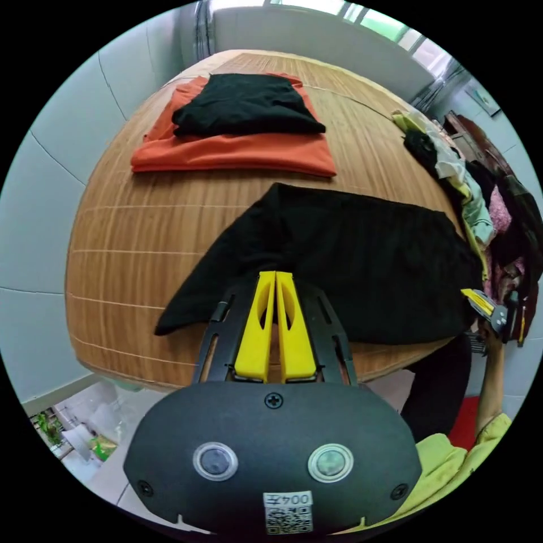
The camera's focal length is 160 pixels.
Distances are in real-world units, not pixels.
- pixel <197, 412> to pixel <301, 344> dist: 5.3 centimetres
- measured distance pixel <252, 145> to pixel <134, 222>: 20.1 centimetres
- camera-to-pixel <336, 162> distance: 22.4 centimetres
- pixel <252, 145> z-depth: 19.0 centimetres
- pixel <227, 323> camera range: 8.0 centimetres
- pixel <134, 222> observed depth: 16.0 centimetres
